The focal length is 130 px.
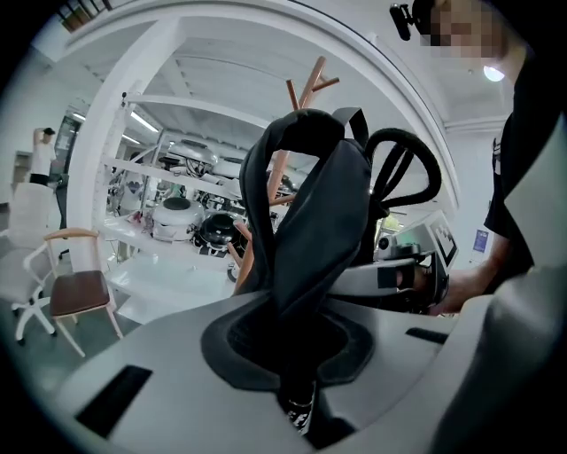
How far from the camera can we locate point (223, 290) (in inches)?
42.04

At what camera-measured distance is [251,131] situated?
2.477 feet

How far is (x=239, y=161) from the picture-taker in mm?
794

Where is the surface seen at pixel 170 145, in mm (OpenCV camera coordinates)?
(-721, -504, 616)

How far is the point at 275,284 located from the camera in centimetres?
9.3

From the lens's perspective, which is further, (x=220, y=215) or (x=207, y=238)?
(x=220, y=215)

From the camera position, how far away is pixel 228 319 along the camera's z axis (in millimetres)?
61

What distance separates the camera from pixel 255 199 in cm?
9.4

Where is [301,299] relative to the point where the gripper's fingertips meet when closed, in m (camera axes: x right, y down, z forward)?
(0.002, -0.007, -0.031)

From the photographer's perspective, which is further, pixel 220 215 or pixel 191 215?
pixel 220 215

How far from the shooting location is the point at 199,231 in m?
0.860

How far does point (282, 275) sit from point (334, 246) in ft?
0.134

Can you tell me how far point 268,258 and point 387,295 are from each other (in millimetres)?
108

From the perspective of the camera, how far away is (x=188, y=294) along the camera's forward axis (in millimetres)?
861

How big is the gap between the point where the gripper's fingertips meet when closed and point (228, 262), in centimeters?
78.1

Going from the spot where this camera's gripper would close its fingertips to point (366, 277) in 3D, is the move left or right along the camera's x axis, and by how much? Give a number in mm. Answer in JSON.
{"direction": "right", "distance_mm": 61}

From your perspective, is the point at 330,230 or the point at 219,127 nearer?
the point at 330,230

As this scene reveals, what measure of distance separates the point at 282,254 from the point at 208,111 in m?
0.918

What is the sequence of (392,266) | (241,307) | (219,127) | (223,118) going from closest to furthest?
(241,307), (392,266), (223,118), (219,127)

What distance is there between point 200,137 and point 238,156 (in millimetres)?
426

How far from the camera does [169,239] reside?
67.5cm

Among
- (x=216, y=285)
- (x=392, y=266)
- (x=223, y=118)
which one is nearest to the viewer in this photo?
(x=392, y=266)

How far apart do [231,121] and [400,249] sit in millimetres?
964

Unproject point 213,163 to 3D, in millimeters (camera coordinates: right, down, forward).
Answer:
(-509, -444, 841)

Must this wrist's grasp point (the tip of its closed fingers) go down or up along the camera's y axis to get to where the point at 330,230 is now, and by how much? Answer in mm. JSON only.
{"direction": "up", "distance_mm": 51}

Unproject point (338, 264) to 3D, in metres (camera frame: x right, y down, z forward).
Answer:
(0.033, 0.024, 0.079)

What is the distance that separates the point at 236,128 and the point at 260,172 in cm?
94.1
